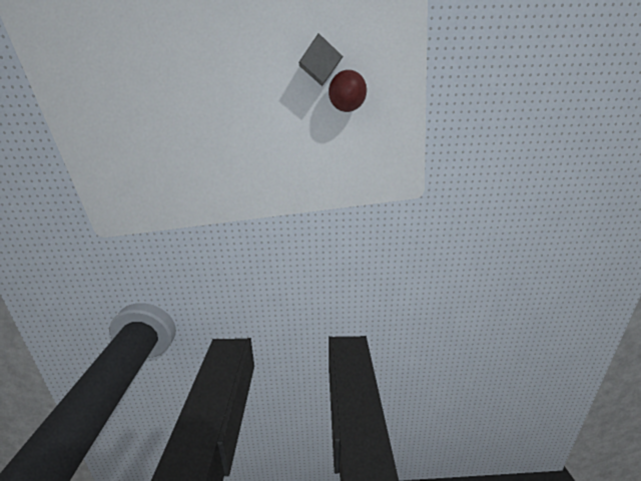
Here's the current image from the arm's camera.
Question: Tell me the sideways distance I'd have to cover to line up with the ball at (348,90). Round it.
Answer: Right 2 in

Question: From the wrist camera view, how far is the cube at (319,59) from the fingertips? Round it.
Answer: 12 in

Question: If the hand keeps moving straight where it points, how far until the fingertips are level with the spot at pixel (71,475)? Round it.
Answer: 4 in

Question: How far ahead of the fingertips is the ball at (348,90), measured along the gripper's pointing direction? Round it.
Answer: 11 in

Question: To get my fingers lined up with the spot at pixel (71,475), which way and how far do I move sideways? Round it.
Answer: Left 9 in

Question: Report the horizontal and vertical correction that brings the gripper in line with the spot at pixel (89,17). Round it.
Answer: Left 9 in and up 7 in

